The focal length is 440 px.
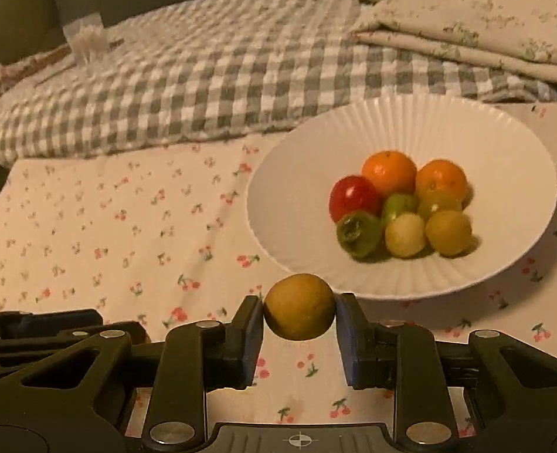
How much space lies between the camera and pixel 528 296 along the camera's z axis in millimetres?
230

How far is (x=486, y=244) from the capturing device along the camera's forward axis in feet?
0.782

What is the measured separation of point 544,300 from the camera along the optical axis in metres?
0.223

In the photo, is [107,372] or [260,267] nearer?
[107,372]

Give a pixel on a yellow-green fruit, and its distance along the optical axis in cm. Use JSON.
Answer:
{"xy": [301, 306], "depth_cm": 13.4}

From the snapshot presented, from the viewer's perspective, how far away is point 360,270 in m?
0.257

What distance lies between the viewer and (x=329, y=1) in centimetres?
63.7

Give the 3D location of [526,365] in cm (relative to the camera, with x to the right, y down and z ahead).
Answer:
(4.9, 2.9, 7.5)

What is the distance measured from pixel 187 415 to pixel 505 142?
30.2 centimetres

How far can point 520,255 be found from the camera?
0.207 m

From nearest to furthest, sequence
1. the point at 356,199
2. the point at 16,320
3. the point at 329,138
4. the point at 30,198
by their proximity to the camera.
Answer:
the point at 16,320
the point at 356,199
the point at 329,138
the point at 30,198

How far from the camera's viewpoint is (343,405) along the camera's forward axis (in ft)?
0.716

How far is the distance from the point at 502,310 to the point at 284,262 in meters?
0.133

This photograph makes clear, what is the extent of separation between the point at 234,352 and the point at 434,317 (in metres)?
0.179

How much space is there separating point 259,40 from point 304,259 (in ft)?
1.131

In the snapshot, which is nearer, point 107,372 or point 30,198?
point 107,372

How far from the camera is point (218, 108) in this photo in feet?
1.490

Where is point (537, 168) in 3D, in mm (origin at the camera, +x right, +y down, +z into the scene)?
(174, -37, 256)
